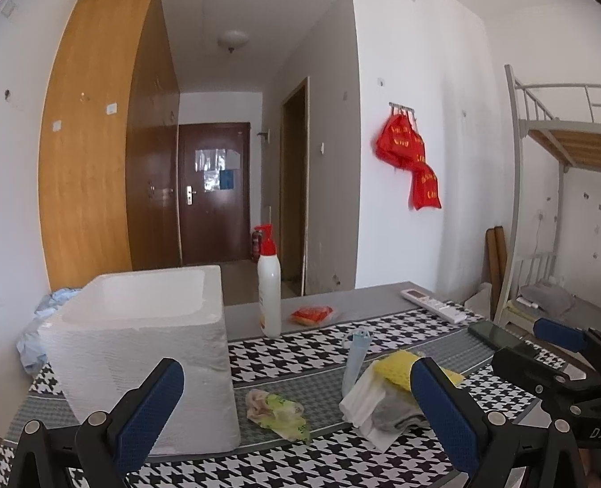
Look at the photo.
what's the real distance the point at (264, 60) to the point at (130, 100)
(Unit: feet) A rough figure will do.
7
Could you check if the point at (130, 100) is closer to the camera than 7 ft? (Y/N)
Y
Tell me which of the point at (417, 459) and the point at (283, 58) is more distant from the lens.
point at (283, 58)
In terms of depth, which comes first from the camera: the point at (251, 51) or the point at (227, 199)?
point at (251, 51)
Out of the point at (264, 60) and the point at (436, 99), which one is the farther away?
point at (264, 60)
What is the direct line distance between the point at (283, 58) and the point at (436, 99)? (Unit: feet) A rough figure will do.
6
